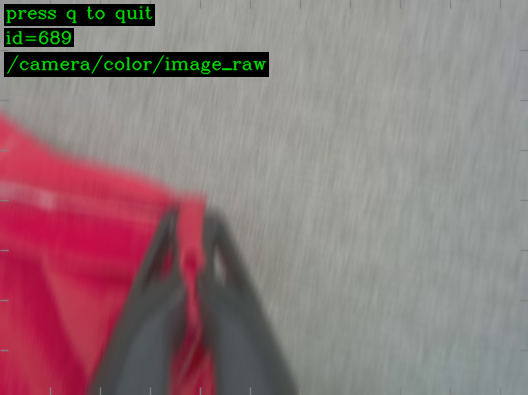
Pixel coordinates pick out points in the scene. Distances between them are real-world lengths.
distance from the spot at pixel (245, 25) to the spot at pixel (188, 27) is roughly 2 cm
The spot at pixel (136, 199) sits 13 cm from the camera.
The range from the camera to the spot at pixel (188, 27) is 15 cm.
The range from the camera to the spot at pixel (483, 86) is 16 cm.
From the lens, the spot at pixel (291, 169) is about 15 cm away.
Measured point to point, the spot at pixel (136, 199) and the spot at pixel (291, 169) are 5 cm apart.
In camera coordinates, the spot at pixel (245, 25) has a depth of 16 cm.
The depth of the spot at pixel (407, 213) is 15 cm.
